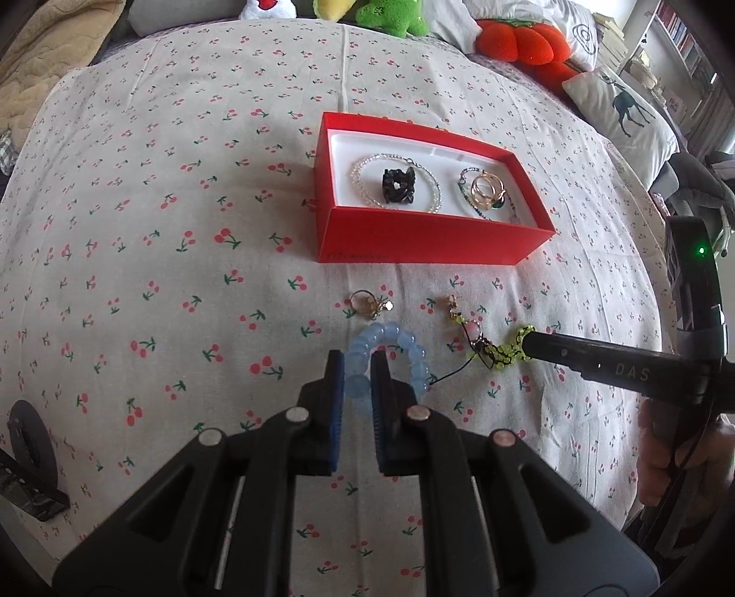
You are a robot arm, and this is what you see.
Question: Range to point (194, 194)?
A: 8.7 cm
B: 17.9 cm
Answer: B

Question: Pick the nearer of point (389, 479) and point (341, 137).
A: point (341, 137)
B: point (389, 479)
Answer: B

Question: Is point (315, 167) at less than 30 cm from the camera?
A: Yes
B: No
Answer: A

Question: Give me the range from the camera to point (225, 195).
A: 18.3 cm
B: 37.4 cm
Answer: A

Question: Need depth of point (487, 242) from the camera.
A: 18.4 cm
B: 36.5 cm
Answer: A

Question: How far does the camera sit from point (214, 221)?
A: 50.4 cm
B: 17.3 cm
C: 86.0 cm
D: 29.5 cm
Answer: B

